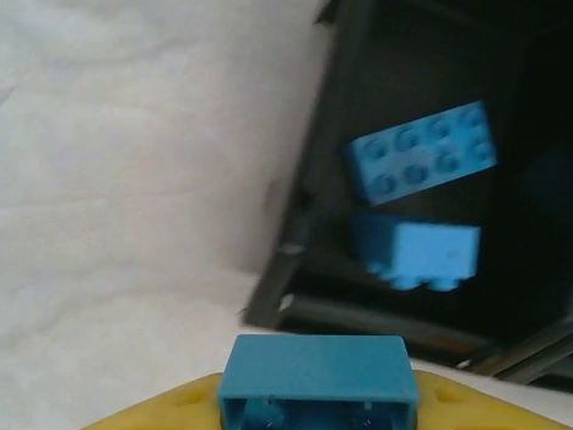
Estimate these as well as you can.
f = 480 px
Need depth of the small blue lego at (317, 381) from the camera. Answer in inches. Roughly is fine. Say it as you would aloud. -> Three inches.
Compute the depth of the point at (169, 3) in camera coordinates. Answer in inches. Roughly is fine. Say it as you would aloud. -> Nine inches.
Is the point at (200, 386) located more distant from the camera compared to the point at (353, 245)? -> No.
